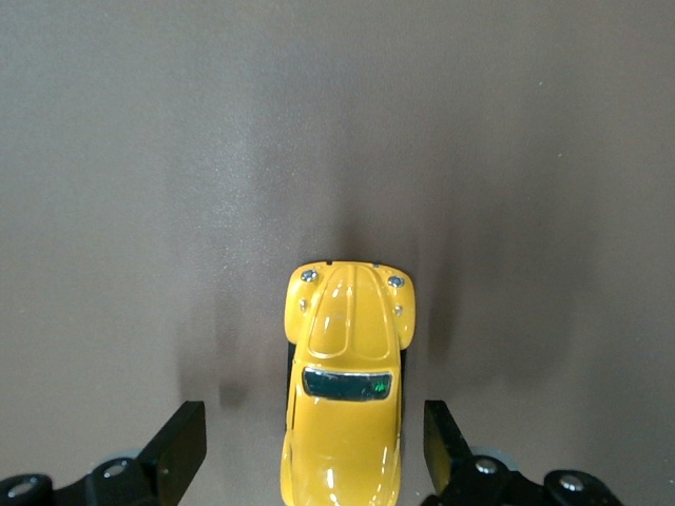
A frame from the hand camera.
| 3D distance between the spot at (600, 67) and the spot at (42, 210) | 0.213m |
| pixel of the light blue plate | Not visible |
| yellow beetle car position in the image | (343, 391) |
